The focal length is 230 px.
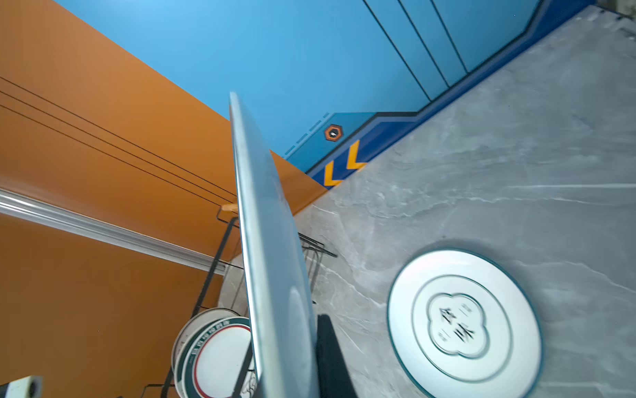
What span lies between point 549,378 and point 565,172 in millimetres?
222

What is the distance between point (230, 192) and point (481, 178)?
591 millimetres

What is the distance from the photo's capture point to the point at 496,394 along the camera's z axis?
264 millimetres

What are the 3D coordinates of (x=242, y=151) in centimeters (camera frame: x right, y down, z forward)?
(-2.9, -1.7, 8.7)

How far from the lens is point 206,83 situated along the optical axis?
43.7 centimetres

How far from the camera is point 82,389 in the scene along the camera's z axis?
58.5cm

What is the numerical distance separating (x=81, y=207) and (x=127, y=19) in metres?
0.61

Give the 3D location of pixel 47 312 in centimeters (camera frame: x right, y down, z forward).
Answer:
(-72.1, 28.4, 59.5)

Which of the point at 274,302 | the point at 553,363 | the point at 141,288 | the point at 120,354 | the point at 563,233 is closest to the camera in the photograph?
the point at 274,302

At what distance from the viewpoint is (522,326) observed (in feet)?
0.89

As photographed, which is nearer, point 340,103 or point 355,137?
point 340,103

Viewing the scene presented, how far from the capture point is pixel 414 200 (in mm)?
441

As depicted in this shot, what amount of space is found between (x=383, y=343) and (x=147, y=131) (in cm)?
62.0

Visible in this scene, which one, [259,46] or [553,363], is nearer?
[553,363]

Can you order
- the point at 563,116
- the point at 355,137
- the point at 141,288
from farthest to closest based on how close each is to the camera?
1. the point at 141,288
2. the point at 355,137
3. the point at 563,116

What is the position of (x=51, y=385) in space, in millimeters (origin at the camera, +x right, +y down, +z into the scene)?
(-656, 429, 552)

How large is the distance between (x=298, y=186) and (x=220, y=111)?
270mm

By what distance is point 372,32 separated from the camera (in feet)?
1.28

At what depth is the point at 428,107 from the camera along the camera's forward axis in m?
0.49

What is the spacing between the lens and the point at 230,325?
1.713 feet

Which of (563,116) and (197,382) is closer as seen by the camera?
(563,116)

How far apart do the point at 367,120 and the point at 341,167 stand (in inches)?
5.51

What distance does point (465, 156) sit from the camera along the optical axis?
40.5 centimetres
